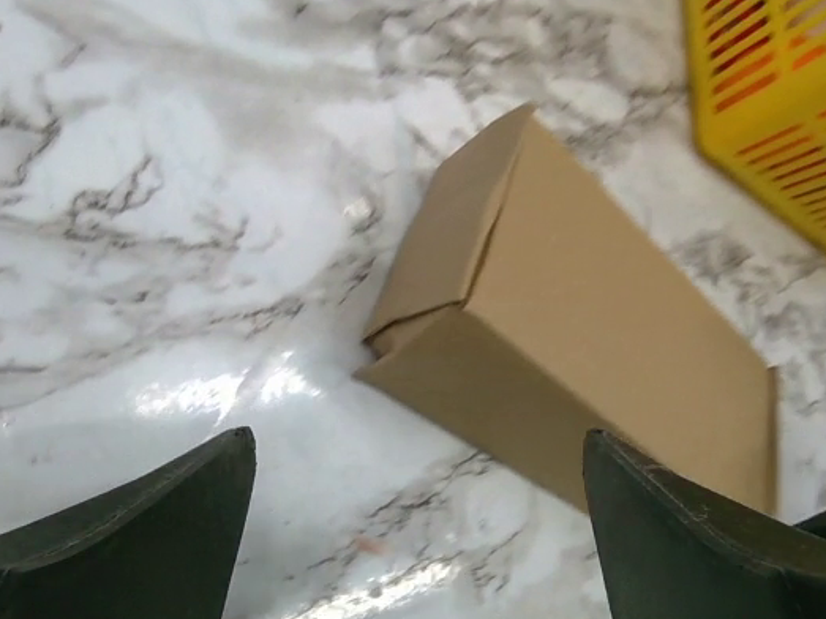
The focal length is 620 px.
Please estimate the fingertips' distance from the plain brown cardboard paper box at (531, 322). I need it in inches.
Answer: 2.3
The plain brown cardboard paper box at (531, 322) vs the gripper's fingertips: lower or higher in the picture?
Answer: higher
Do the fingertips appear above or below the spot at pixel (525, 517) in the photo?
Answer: above
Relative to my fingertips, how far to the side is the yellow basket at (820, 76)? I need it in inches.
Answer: right by 8.3
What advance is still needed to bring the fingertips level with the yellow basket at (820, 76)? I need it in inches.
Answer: 10.0
